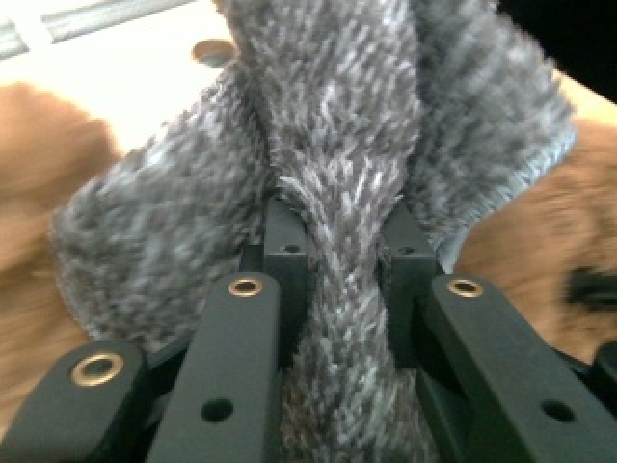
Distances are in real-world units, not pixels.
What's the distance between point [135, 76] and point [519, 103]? 313 mm
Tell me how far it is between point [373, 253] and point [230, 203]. 38 mm
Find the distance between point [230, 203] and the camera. 102 mm
